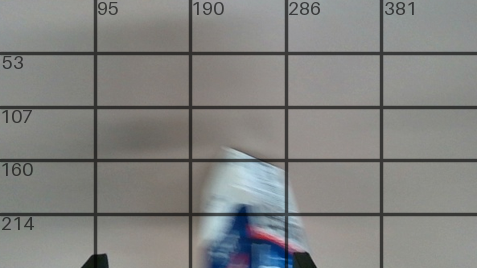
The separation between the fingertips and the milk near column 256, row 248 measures 10.1 centimeters.
